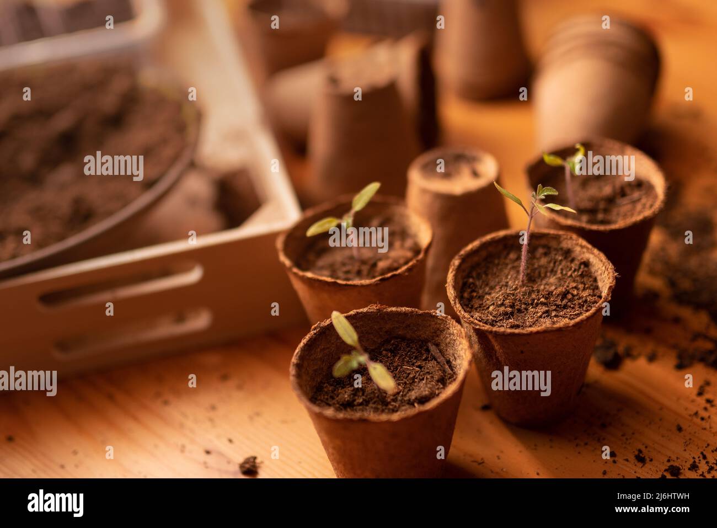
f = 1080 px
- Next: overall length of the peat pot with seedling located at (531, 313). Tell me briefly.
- 10.3 centimeters or so.
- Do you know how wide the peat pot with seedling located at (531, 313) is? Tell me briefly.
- Approximately 6.2 centimeters.
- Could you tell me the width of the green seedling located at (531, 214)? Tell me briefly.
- 3.5 centimeters
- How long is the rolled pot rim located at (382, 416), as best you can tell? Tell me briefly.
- It's about 7.1 centimeters long.
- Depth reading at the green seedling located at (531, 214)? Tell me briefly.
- Estimated at 46.3 centimeters.
